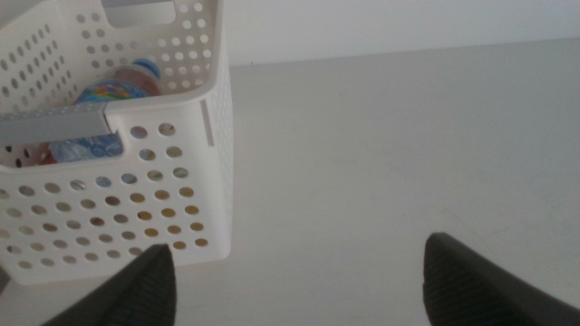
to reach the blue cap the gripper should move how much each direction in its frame Shift 6 inches to the left, 0 inches up and 14 inches forward.
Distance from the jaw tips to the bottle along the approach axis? 11 inches.
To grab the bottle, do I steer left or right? Confirmed: left.
